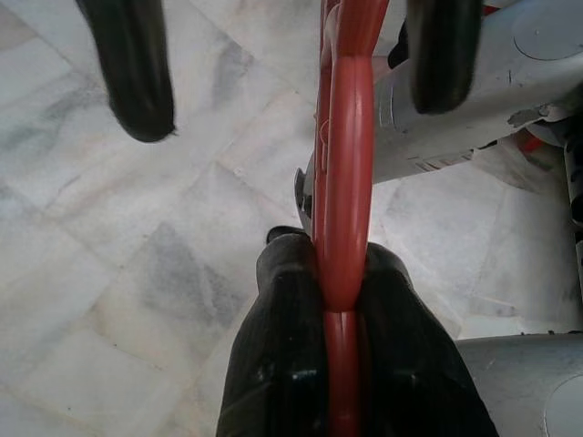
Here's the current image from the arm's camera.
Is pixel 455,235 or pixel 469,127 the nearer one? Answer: pixel 469,127
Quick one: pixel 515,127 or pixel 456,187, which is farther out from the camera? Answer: pixel 456,187
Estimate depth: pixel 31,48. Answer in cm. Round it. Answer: 87
